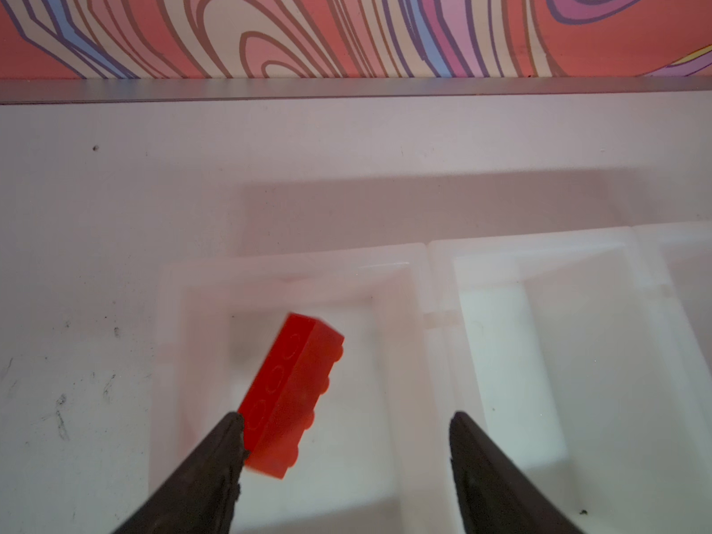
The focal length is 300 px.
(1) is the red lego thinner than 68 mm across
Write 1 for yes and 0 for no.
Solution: 1
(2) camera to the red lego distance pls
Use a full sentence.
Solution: The red lego is at a depth of 134 mm.
